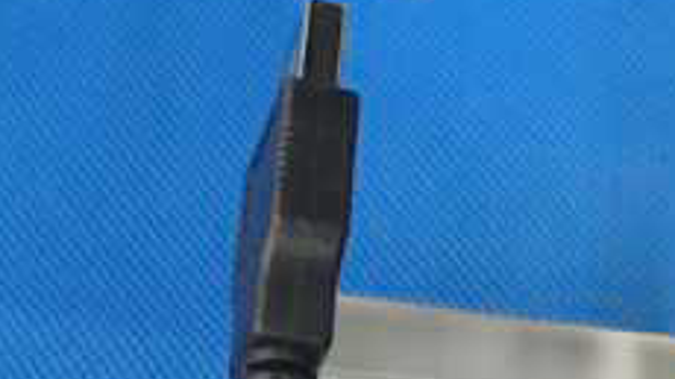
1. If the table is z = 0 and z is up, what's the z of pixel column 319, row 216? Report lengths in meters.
0.093 m
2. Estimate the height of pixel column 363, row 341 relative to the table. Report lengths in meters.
0.030 m
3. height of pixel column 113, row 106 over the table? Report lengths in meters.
0.000 m
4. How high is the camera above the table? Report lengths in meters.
0.214 m
